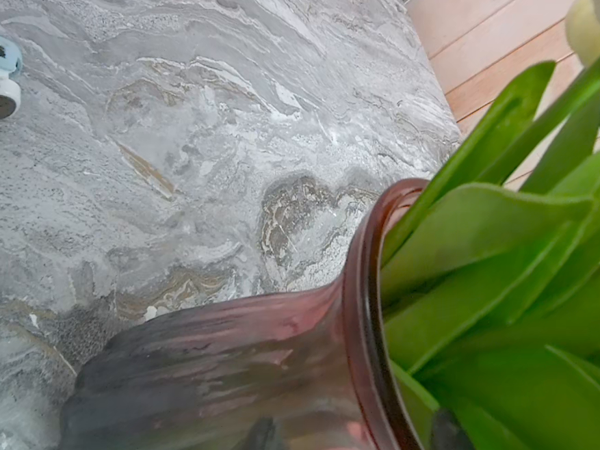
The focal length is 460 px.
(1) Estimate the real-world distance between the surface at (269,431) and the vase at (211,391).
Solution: That's roughly 0.103 meters.
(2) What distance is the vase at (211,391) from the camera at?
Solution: About 0.190 meters.
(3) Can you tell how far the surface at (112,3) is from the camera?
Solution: Somewhere near 0.359 meters.
